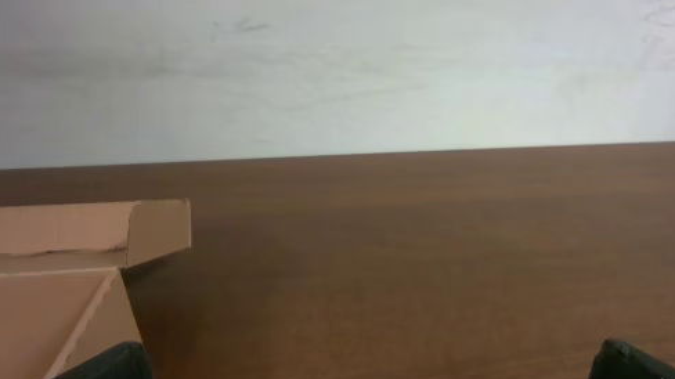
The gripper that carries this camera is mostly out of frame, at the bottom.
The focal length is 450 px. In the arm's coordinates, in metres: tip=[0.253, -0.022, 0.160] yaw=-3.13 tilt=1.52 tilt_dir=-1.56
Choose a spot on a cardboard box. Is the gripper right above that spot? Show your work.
Cardboard box: pixel (31, 306)
Going straight down, the gripper lands: below the picture
Error right in the picture ≈ -0.183 m
Error up in the picture ≈ 0.116 m
Picture right, in the arm's axes = (cos(yaw), sin(yaw)) = (cos(-3.13), sin(-3.13)) = (-1.000, -0.012)
Picture up, in the arm's axes = (-sin(yaw), cos(yaw)) = (0.012, -1.000)
Move = error right × picture right + error up × picture up = -0.183 × (-1.000, -0.012) + 0.116 × (0.012, -1.000) = (0.184, -0.114) m
Goal = tip + move = (0.253, -0.022) + (0.184, -0.114) = (0.437, -0.136) m
Length of the move = √(0.184² + (-0.114)²) = 0.216 m
Lined up (within 0.02 m)? 0.216 ≥ 0.02, so no
